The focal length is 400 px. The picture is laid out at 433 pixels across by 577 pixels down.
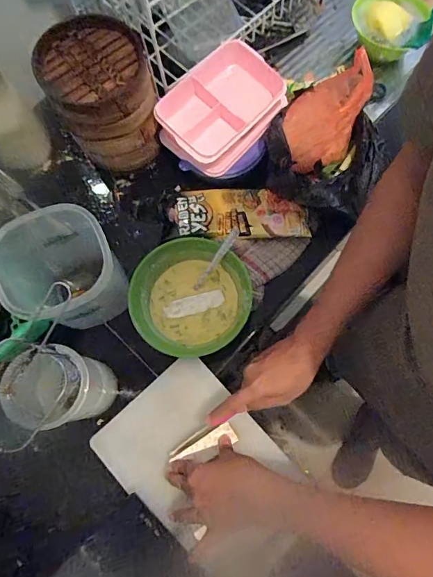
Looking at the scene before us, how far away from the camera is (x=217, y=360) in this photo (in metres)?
0.575

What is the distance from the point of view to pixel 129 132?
619 mm

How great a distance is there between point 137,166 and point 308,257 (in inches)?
13.12

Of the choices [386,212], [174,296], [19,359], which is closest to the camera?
[386,212]

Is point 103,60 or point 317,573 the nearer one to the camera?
point 317,573

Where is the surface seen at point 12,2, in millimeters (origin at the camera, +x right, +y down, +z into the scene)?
(-309, -450, 652)

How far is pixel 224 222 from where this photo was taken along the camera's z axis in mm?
655

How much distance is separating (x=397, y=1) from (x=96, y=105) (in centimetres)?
63.5

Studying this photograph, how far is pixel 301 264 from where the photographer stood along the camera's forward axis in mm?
598

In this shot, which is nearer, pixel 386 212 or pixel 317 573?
pixel 386 212

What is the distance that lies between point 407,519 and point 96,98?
607 mm

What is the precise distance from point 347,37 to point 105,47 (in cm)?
50.1

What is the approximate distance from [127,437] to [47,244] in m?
0.297

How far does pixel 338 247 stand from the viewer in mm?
563

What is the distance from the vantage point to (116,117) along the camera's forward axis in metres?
0.582

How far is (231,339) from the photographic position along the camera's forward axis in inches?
23.44

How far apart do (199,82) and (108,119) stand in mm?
165

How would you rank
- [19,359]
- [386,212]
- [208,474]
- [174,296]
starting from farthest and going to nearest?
[174,296], [208,474], [19,359], [386,212]

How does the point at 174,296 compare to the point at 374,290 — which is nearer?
the point at 374,290

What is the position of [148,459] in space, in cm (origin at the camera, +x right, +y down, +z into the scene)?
(-8.8, 23.8, 58.7)

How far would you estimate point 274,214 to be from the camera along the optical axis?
0.638 metres

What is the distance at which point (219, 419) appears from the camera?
56.4cm

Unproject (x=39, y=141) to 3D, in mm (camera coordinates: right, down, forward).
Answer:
(-283, -246, 695)
